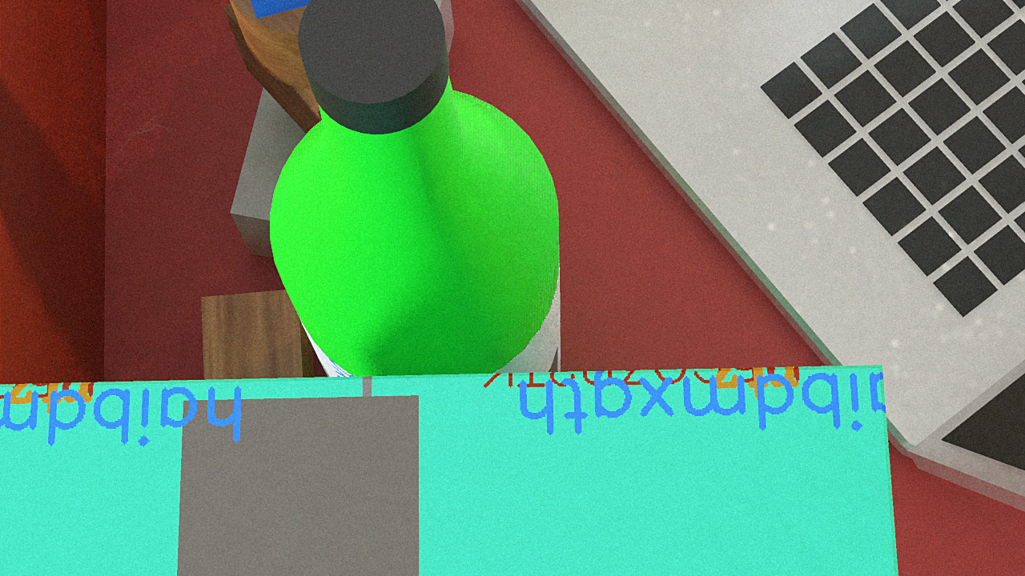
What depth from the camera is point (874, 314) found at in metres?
0.668

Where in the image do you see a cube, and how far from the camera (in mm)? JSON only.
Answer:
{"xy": [254, 338], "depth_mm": 649}

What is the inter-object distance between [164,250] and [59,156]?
0.231 ft

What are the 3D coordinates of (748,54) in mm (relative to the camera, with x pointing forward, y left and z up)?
(698, -87, 86)

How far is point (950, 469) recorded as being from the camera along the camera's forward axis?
0.625 meters

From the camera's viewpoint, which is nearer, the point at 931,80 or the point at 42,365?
the point at 42,365

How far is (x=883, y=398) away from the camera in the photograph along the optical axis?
35.7 centimetres

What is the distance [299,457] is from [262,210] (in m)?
0.303

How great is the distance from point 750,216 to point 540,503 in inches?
13.50

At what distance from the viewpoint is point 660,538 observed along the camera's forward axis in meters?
0.350

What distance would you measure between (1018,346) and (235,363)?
0.271 meters

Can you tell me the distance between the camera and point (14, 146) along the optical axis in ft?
1.899

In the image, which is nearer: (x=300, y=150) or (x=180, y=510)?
(x=180, y=510)

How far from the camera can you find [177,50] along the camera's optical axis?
71.8 centimetres

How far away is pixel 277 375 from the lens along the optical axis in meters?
0.645

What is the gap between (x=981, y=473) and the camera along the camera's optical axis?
1.998ft

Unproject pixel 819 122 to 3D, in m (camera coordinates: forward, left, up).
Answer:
(0.688, -0.111, 0.060)

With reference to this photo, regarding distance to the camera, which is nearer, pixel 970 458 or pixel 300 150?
pixel 300 150
